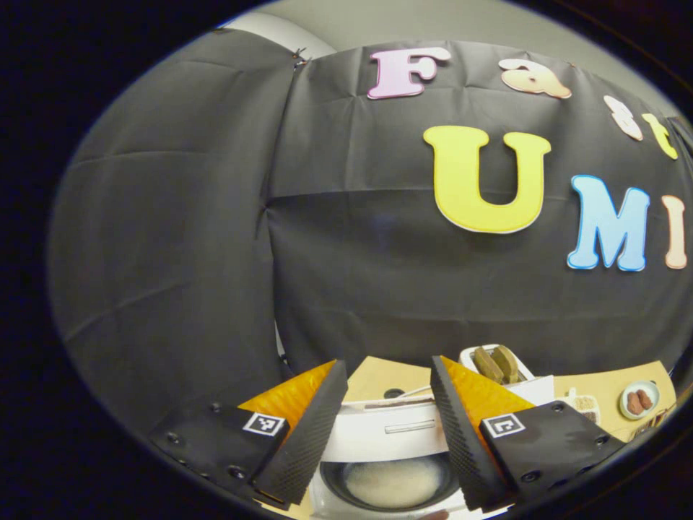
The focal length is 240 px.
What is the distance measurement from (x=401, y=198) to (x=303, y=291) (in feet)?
1.57

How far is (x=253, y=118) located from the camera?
0.66 metres

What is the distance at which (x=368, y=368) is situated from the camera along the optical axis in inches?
26.98

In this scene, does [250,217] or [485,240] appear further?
[250,217]

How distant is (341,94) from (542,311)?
1.11m

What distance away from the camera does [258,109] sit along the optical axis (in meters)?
0.67

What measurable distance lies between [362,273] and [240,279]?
40.3 centimetres

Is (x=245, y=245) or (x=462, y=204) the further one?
(x=245, y=245)

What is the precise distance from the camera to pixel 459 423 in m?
0.06

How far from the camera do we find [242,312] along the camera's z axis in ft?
2.29

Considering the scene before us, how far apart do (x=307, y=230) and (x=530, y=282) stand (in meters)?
0.72

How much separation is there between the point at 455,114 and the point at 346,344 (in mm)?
941

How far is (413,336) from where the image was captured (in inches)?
26.27

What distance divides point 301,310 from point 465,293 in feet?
1.86

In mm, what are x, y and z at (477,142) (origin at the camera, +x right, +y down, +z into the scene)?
(340, -375, 481)

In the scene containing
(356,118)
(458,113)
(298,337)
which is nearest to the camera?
(458,113)

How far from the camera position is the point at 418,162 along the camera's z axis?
0.57 m

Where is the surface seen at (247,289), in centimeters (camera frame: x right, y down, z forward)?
(-33.9, 10.7, 72.4)

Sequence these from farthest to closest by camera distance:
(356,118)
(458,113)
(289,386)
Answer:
(356,118), (458,113), (289,386)

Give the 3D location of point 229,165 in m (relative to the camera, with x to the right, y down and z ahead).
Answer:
(-0.402, -0.345, 0.635)

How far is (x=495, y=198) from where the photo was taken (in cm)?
50.2

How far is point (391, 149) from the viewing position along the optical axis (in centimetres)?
60.7
